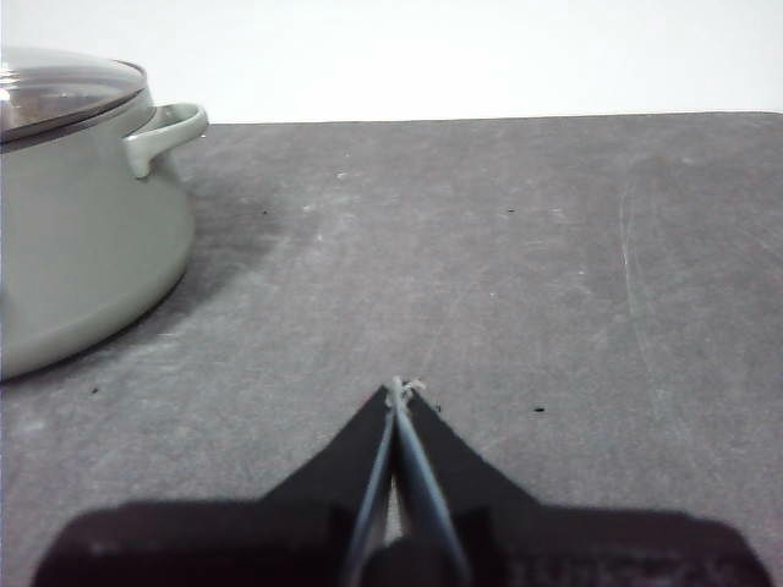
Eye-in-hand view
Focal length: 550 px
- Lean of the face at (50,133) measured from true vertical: 23 degrees
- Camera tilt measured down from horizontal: 34 degrees
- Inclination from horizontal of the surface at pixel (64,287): 89 degrees
